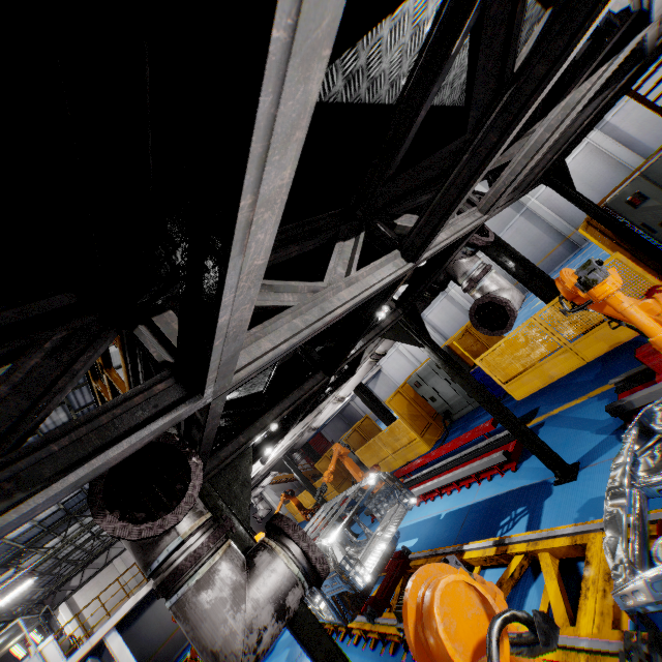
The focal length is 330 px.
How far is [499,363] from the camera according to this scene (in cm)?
870

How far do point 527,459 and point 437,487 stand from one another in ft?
7.88

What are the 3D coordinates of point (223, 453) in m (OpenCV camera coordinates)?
(-1.07, 1.22, 3.30)

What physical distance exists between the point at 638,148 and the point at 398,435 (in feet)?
61.8

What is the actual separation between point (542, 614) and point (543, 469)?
203 inches

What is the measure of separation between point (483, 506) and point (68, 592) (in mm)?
34603

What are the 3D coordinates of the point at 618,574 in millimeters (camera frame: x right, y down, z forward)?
(1860, 1578, 2145)

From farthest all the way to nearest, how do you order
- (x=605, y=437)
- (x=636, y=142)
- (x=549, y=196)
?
(x=549, y=196), (x=636, y=142), (x=605, y=437)

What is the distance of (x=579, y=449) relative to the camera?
5195 mm

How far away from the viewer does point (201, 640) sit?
1.96 m

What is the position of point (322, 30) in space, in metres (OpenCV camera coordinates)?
(-0.01, -0.51, 0.56)

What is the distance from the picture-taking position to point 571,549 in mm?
3656

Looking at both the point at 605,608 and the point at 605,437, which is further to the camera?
the point at 605,437

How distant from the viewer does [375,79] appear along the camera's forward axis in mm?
2018

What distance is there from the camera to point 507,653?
4.20 ft

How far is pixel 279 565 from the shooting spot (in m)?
2.22

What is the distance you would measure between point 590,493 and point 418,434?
25.4 ft

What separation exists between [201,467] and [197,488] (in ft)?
0.41

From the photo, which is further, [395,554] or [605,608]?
[395,554]

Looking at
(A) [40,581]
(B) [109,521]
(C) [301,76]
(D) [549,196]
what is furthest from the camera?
(A) [40,581]

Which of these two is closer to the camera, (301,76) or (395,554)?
(301,76)

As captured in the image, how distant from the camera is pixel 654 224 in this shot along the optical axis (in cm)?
668

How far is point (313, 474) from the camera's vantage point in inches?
1400
